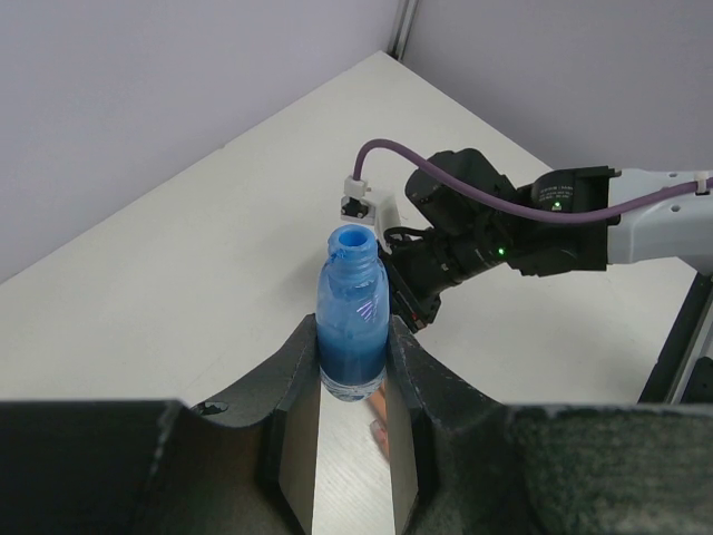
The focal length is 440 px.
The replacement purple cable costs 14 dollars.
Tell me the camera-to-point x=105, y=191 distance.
55.5 centimetres
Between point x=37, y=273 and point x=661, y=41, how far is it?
89.1 centimetres
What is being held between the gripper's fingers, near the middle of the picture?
It's a translucent blue bottle with an open top.
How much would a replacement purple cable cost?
A replacement purple cable costs 14 dollars.
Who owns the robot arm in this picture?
Can't tell from the photo.
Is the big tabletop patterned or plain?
It's a plain, pale surface with no obvious pattern.
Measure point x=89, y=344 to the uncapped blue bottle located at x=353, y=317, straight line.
51.3 centimetres
